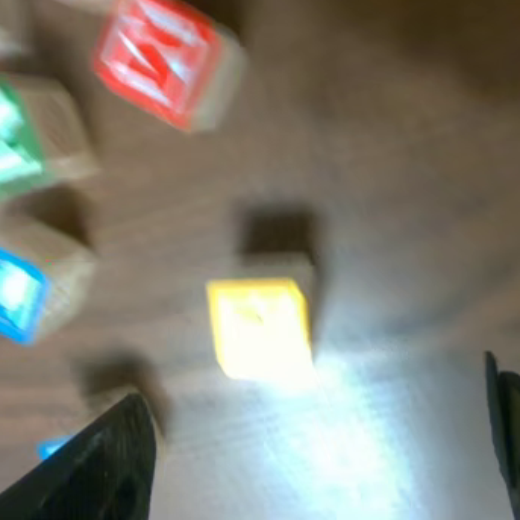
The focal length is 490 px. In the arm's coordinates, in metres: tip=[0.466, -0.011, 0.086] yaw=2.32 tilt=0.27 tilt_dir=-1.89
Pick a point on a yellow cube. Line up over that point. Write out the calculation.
Yellow cube: pixel (256, 306)
Where the gripper would land: (340, 290)
Gap right in the picture: about -0.025 m
Gap up in the picture: about 0.003 m
Picture right, in the arm's axes = (cos(yaw), sin(yaw)) = (cos(2.32), sin(2.32)) = (-0.681, 0.732)
Picture up, in the arm's axes = (-sin(yaw), cos(yaw)) = (-0.732, -0.681)
Move = gap right * picture right + gap up * picture up = -0.025 * (-0.681, 0.732) + 0.003 * (-0.732, -0.681) = (0.015, -0.020) m
Target = tip + move = (0.466, -0.011) + (0.015, -0.020) = (0.481, -0.031) m
Distance to move = sqrt(0.015^2 + (-0.020)^2) = 0.025 m
Lined up already (within 0.02 m)? 0.025 >= 0.02, so no
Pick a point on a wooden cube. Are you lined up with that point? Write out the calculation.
Wooden cube: pixel (169, 62)
Where the gripper would land: (340, 290)
Gap right in the picture: about -0.049 m
Gap up in the picture: about 0.077 m
Picture right, in the arm's axes = (cos(yaw), sin(yaw)) = (cos(2.32), sin(2.32)) = (-0.681, 0.732)
Picture up, in the arm's axes = (-sin(yaw), cos(yaw)) = (-0.732, -0.681)
Move = gap right * picture right + gap up * picture up = -0.049 * (-0.681, 0.732) + 0.077 * (-0.732, -0.681) = (-0.023, -0.088) m
Target = tip + move = (0.466, -0.011) + (-0.023, -0.088) = (0.443, -0.099) m
Distance to move = sqrt((-0.023)^2 + (-0.088)^2) = 0.091 m
Lined up (within 0.02 m)? 0.091 >= 0.02, so no
